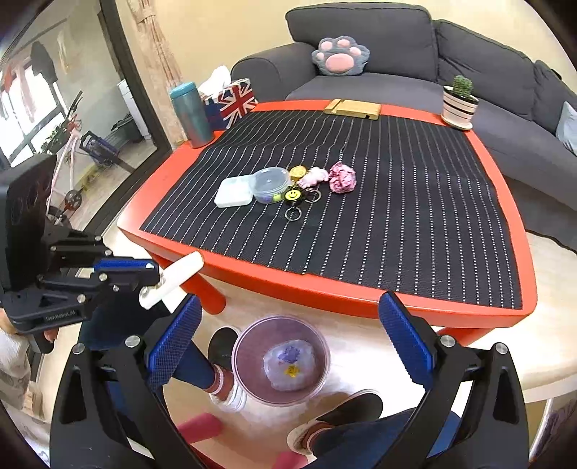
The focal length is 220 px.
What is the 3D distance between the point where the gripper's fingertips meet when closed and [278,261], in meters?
0.11

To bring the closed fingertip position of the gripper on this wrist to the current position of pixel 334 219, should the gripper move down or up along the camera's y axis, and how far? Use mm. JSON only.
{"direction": "up", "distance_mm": 54}

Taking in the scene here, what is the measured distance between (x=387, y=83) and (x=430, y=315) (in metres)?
0.95

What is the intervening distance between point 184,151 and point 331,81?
0.70 meters

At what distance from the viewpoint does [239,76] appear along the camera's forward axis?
0.69 m

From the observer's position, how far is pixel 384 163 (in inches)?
12.53

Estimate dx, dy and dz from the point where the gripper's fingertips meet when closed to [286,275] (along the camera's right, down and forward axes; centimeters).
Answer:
(-0.3, 0.7, 10.3)

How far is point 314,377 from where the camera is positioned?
50.8 cm

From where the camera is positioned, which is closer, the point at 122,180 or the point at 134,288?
the point at 134,288

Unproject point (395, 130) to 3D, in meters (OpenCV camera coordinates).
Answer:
(0.220, -0.213, 0.385)

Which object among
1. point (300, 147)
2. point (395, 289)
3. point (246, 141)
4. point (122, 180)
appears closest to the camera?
point (395, 289)

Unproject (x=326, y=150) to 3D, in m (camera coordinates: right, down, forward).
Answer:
(0.064, -0.140, 0.351)

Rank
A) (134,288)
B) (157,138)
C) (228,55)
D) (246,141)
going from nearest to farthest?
(134,288) < (246,141) < (228,55) < (157,138)

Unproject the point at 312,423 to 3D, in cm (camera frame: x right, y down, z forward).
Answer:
(6.2, 47.8, 40.9)

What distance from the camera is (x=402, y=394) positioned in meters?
0.45

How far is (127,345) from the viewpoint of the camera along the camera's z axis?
6.0 centimetres

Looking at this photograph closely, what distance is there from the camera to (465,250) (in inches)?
8.03

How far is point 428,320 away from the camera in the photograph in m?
0.19

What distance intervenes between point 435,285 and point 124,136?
317.0 cm

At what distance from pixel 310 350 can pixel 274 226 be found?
44.7cm

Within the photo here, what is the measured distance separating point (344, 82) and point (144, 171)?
143.8cm

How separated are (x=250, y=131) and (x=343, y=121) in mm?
213

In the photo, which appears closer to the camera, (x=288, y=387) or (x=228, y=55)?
(x=288, y=387)

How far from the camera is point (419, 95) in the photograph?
0.61 m

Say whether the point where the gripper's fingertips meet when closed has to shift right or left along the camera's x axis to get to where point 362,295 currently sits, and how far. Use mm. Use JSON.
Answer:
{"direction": "right", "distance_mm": 71}

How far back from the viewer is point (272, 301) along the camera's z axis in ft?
2.36

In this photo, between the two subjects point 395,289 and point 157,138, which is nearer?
point 395,289
